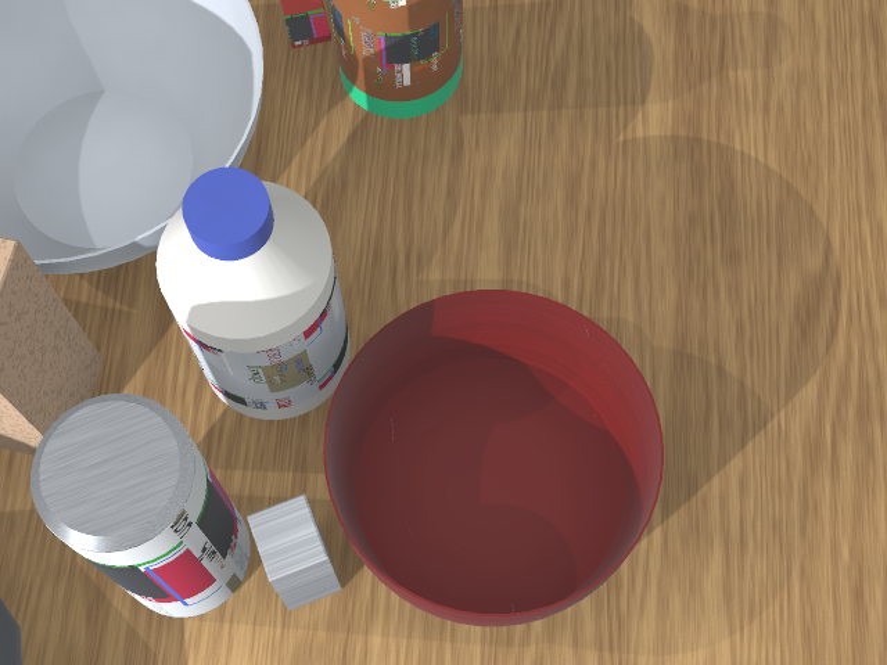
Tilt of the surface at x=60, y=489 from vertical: 90°
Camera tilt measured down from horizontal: 68°
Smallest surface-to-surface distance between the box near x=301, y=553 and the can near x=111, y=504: 0.7 centimetres
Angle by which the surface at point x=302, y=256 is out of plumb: 36°
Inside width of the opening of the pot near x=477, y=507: 12.7 centimetres
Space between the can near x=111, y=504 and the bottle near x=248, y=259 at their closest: 3.8 centimetres
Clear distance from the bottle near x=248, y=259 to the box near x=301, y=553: 5.2 centimetres
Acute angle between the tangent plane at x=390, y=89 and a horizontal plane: 90°
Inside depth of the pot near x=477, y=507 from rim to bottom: 5.7 centimetres
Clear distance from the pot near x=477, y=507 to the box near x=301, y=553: 0.8 centimetres
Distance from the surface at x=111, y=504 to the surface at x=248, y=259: 9.9 centimetres
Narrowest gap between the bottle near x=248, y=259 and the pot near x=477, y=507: 1.5 centimetres
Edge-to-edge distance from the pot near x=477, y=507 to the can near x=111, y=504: 3.8 centimetres
